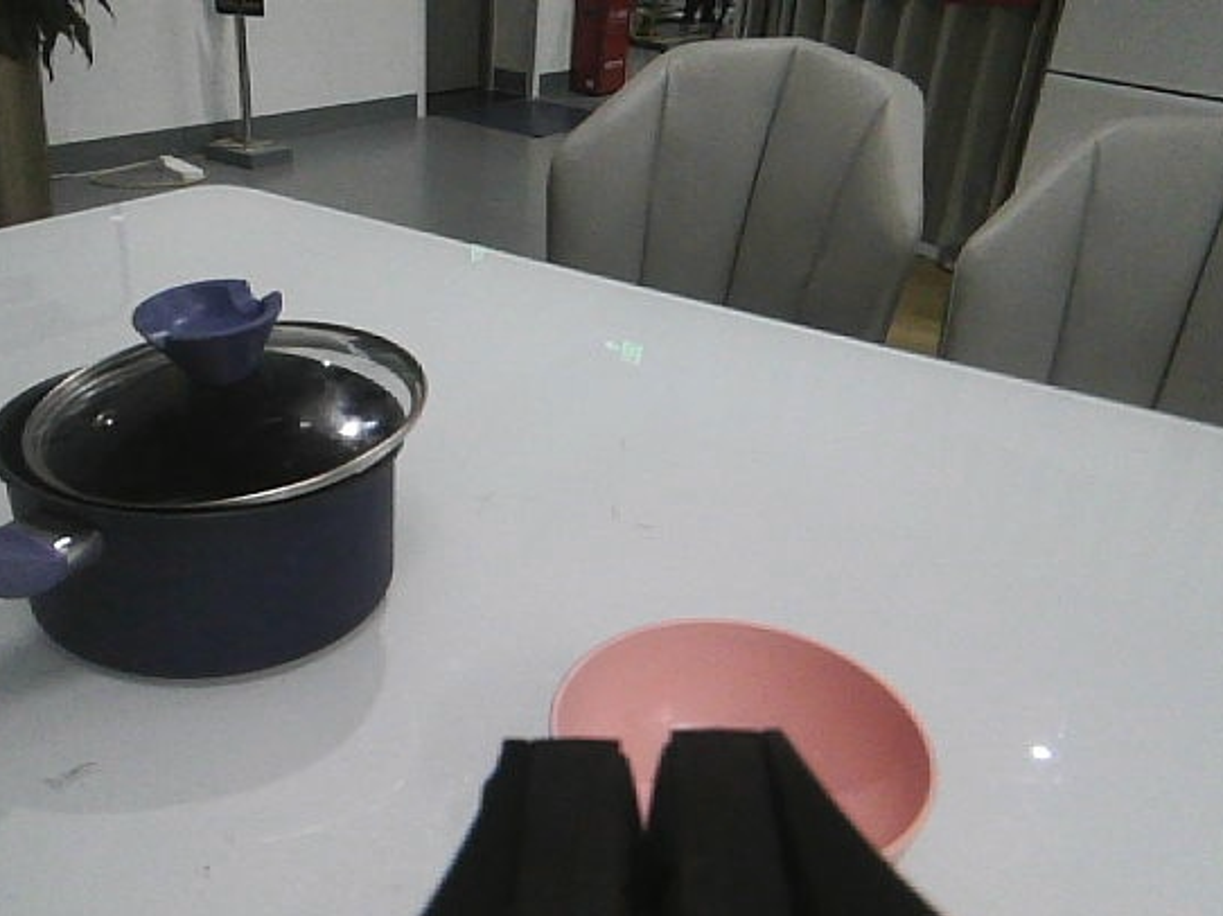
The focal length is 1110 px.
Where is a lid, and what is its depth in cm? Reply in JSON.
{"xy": [197, 418], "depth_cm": 47.5}
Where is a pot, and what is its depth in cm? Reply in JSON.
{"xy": [197, 531], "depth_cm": 43.3}
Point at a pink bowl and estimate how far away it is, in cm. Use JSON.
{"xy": [678, 675], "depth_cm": 44.5}
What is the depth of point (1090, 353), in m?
1.261
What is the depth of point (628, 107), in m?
1.406
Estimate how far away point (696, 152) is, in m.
1.428
